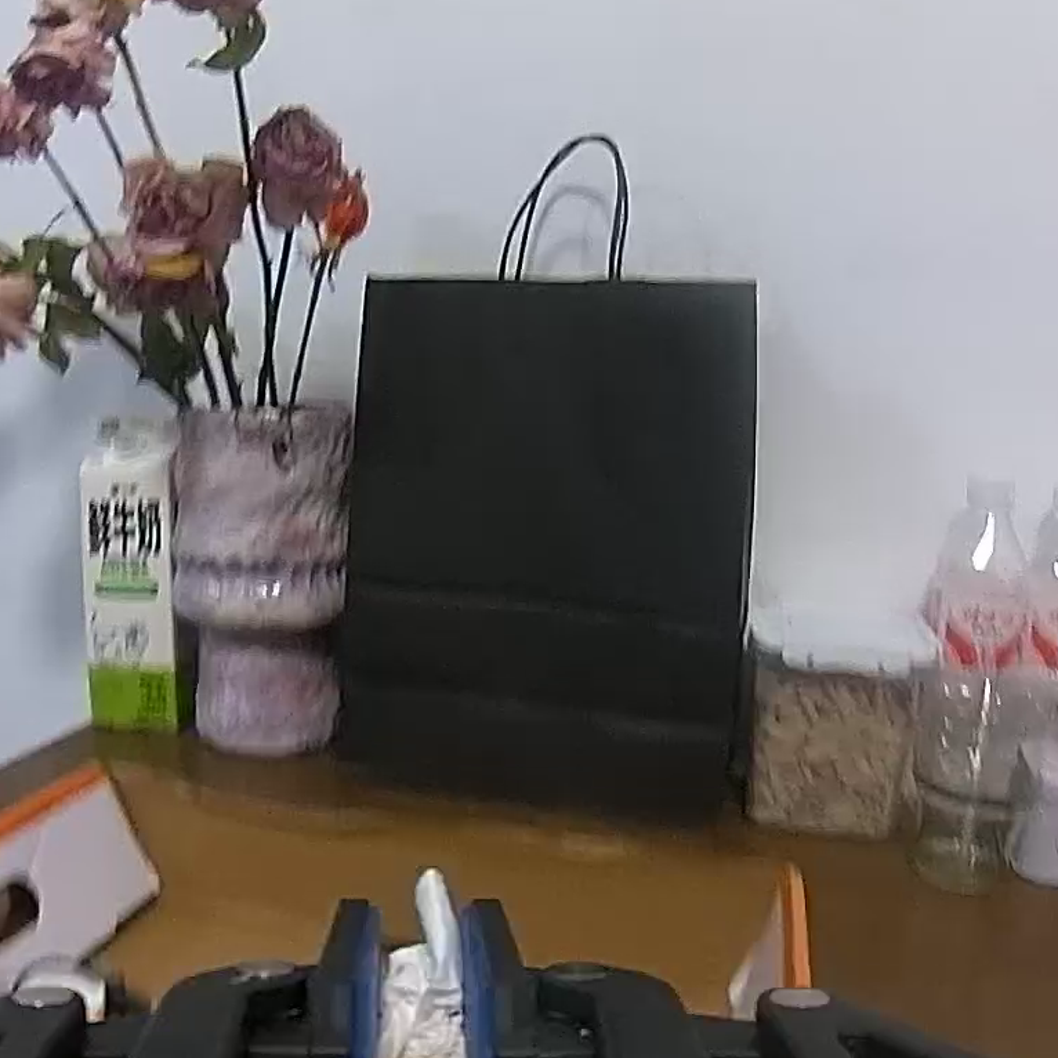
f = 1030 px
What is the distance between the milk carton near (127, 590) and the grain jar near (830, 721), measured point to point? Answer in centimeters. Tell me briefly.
Approximately 50.0 cm.
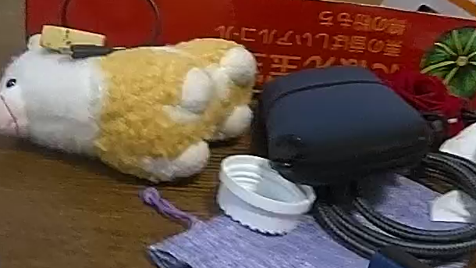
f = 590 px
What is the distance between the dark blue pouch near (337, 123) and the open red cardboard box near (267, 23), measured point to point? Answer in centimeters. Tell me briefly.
Approximately 12.3 cm.
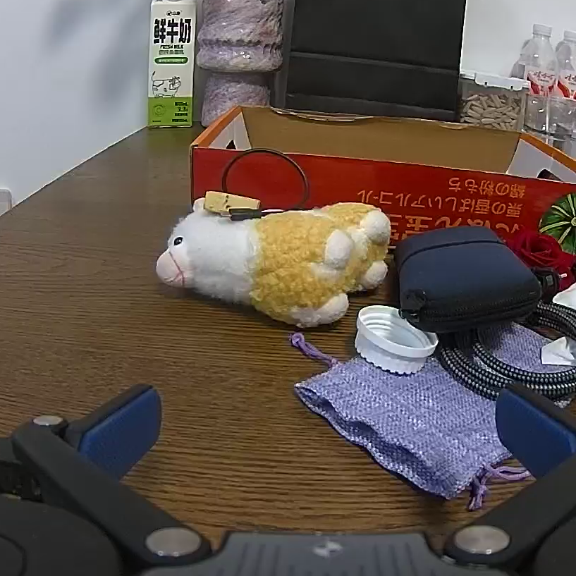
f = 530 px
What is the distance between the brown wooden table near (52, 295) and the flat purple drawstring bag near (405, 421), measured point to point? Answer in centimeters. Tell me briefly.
Approximately 22.5 cm.
